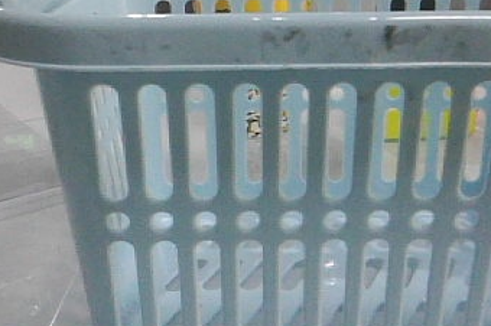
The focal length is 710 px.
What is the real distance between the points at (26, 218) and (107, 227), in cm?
22.2
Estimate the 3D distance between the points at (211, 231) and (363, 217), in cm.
6.7
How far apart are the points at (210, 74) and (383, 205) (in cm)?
9.3
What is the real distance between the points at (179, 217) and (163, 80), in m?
0.06
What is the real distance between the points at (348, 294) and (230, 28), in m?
0.14
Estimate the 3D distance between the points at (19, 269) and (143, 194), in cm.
18.5
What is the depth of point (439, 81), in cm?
28.0
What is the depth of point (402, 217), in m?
0.31
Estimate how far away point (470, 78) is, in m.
0.28
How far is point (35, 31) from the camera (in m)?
0.26
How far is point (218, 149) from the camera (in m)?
0.29
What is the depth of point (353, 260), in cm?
31.9
